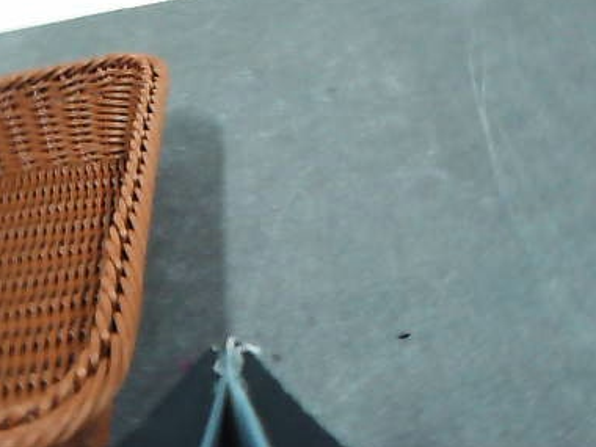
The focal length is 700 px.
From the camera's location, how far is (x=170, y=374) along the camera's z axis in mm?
293

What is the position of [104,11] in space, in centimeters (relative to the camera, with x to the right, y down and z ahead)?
(-19.3, -21.1, 69.3)

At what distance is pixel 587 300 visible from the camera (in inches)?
11.58

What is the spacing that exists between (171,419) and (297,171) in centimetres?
32.1

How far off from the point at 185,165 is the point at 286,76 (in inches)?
5.10

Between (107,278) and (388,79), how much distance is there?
0.302m

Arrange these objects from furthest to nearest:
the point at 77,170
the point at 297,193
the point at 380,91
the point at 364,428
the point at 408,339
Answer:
the point at 380,91
the point at 77,170
the point at 297,193
the point at 408,339
the point at 364,428

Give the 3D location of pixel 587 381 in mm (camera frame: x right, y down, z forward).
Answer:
(102, 56, 262)

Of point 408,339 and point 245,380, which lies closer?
point 245,380

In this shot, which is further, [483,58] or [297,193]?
[483,58]

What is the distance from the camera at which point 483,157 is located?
391 millimetres

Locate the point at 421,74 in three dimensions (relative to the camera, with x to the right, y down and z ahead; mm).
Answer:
(82, -101, 488)

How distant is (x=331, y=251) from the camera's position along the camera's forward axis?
0.345 meters

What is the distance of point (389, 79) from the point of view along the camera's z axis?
0.489 metres

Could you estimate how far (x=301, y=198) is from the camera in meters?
0.386

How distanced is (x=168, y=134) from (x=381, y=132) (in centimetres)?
14.4

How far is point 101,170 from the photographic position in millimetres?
419

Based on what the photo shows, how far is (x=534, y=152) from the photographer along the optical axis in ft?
1.271

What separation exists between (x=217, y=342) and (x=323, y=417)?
62mm

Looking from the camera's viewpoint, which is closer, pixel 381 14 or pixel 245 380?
pixel 245 380

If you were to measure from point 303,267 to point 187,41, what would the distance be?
35.2 centimetres

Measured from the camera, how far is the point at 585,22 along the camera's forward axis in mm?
511

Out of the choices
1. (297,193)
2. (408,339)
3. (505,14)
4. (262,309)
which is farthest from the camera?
(505,14)
